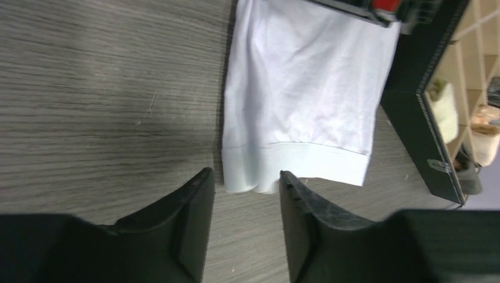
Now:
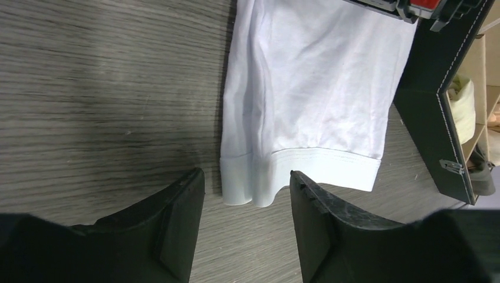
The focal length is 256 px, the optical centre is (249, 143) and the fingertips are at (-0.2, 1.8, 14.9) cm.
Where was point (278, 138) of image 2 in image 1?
[273, 132]
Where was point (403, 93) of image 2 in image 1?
[388, 95]
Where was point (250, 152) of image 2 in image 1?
[250, 144]
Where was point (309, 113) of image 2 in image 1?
[301, 110]
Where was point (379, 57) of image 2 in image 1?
[365, 61]
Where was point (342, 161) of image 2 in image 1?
[334, 156]
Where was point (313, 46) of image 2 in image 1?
[304, 50]
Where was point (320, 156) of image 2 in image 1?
[312, 151]
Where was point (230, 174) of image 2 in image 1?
[232, 164]
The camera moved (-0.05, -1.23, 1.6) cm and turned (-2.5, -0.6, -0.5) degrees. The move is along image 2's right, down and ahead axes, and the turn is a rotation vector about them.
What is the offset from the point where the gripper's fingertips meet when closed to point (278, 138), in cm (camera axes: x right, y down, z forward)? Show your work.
In image 1: (273, 132)
Lens distortion: small
Without the rotation = (273, 132) rotated by (2.5, 0.6, 0.5) degrees = (276, 121)
Disparity in y = 121 - 138 = -17 px
Pixels from centre = 121 - 143 = -22 px
Depth = (focal length * move down - pixels from centre * move ahead) / disparity = (256 * (-1.23) - (-22) * 1.6) / (-17) = (-314.88 - (-35.2)) / (-17) = -279.68 / (-17) = 16.5 cm
Right of the camera = (x - centre x) * depth / focal length = (278 - 249) * 16.5 / 256 = 1.9 cm
Down from the camera = (y - centre y) * depth / focal length = (138 - 143) * 16.5 / 256 = -0.3 cm
Offset = (right, down, depth) - fingertips = (1.9, -0.3, 16.5) - (-0.2, 1.8, 14.9) = (2.1, -2.1, 1.6) cm
Between the fingers? no
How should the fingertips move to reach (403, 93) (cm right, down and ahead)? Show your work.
In image 1: (388, 95)
Lens distortion: small
Without the rotation = (388, 95) rotated by (2.5, 0.6, 0.5) degrees = (393, 84)
Disparity in x = 393 - 403 = -10 px
Pixels from centre = 393 - 249 = 144 px
Depth = (focal length * move right - pixels from centre * move ahead) / disparity = (256 * (-0.05) - 144 * 1.6) / (-10) = (-12.8 - 230.4) / (-10) = -243.2 / (-10) = 24.3 cm
Right of the camera = (x - centre x) * depth / focal length = (403 - 249) * 24.3 / 256 = 14.6 cm
Down from the camera = (y - centre y) * depth / focal length = (93 - 143) * 24.3 / 256 = -4.7 cm
Offset = (right, down, depth) - fingertips = (14.6, -4.7, 24.3) - (-0.2, 1.8, 14.9) = (14.8, -6.5, 9.4) cm
Between the fingers? no
